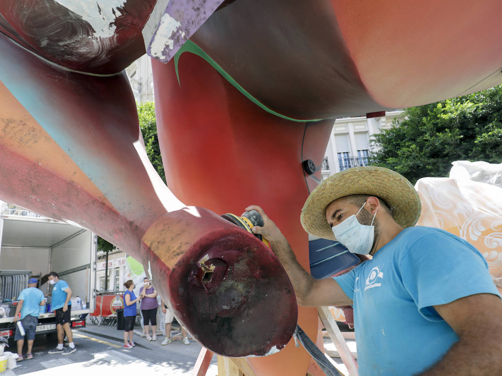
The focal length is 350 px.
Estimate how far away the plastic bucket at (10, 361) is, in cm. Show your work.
Edges: (10, 351), (10, 369)
True span ≈ 26.1 cm
Span in pixels = 369 - 351 = 18 px
Distance from the camera = focal length * true span / span in pixels = 350 * 26.1 / 18 = 507.5 cm
